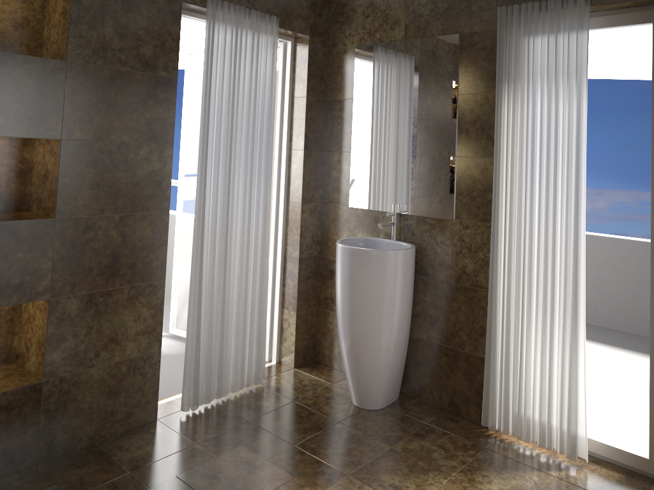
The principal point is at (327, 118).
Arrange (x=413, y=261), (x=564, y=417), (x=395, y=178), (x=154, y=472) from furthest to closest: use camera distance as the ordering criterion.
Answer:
(x=395, y=178) → (x=413, y=261) → (x=564, y=417) → (x=154, y=472)

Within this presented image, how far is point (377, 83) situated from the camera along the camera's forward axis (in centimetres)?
357

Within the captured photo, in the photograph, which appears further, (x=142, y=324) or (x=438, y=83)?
(x=438, y=83)

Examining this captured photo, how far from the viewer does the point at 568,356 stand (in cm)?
267

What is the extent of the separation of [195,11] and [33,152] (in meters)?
1.15

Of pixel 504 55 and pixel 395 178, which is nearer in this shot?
pixel 504 55

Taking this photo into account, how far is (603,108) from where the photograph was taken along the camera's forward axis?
53.7 feet

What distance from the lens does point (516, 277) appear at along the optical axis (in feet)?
9.29

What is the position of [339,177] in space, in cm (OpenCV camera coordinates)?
(8, 40, 373)

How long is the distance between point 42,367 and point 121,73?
1383 millimetres

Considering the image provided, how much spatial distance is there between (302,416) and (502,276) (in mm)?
1307

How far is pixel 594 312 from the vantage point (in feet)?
16.4

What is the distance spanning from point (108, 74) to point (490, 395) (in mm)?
2530

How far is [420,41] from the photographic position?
3369 mm

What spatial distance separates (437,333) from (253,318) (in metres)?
1.08

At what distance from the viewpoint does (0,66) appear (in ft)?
7.62

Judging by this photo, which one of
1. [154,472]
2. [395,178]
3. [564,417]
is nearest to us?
[154,472]

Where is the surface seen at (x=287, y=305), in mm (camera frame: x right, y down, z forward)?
(-262, 1254, 3682)

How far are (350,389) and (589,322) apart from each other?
295 cm

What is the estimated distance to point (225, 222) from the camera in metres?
3.15

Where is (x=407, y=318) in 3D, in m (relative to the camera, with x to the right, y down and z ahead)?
(0.45, 1.12, 3.09)

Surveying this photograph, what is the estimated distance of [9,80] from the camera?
2.35m

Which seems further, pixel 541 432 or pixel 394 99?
pixel 394 99
